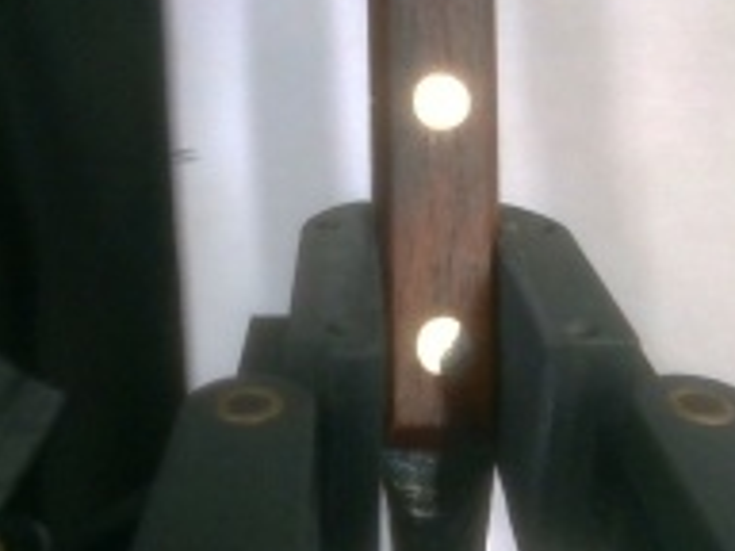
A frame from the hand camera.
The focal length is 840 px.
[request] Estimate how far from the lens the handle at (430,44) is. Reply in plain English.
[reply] The handle at (430,44) sits about 0.079 m away.
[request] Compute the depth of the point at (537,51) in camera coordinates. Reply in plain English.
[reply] About 0.161 m.
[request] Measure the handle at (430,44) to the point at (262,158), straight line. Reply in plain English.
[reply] Looks like 0.083 m.
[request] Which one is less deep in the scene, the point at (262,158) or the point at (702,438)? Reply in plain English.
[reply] That's the point at (702,438).
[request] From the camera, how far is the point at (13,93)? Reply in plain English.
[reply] 0.227 m.
